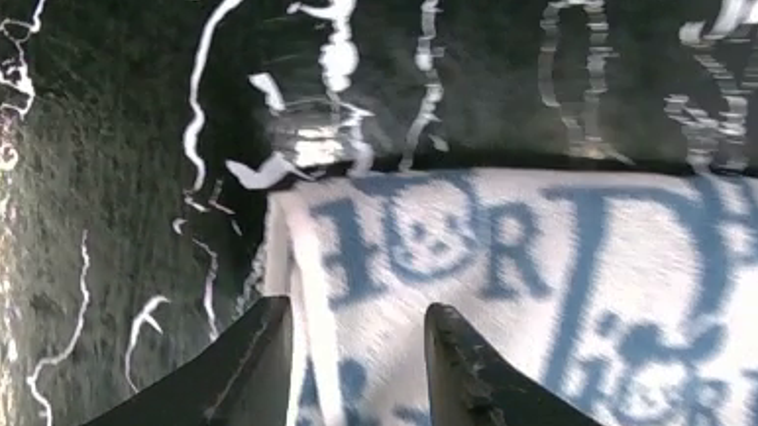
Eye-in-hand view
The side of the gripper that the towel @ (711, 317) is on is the right.
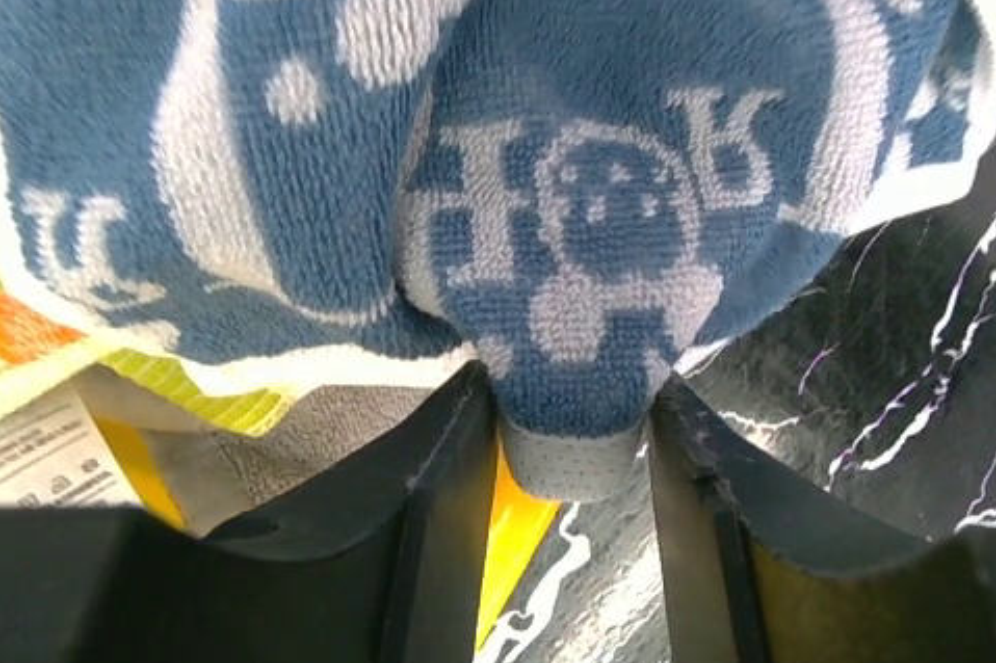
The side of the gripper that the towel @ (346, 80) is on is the left.
